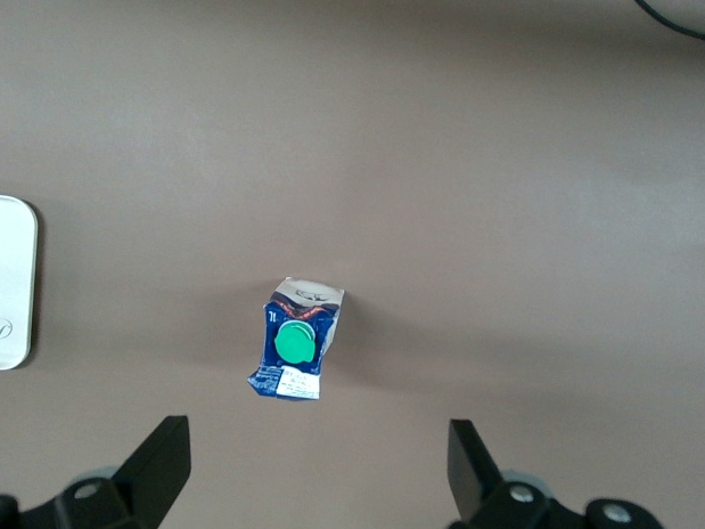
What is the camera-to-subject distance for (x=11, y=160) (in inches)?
21.37

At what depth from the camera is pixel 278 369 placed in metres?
0.352

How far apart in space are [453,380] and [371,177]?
27.6 centimetres

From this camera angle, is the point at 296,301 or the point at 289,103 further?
the point at 289,103

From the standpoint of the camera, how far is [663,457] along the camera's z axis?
567 mm

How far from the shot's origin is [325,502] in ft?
1.896

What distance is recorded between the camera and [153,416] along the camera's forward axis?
570 millimetres

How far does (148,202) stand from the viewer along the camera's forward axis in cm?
54.5

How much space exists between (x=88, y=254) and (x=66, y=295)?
0.061 m

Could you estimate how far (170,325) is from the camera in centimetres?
55.9

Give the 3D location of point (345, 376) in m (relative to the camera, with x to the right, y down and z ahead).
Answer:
(-0.009, 0.143, 0.562)

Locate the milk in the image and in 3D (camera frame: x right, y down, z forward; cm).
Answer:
(295, 336), at (-4.5, 5.7, 34.5)

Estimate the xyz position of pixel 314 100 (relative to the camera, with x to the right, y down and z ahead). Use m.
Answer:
(-0.045, -0.197, 0.533)

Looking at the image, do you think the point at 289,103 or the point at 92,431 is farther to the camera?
the point at 92,431

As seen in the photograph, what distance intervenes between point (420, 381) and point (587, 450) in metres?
0.238

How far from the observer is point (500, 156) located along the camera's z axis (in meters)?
0.536

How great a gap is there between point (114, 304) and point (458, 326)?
17.22 inches
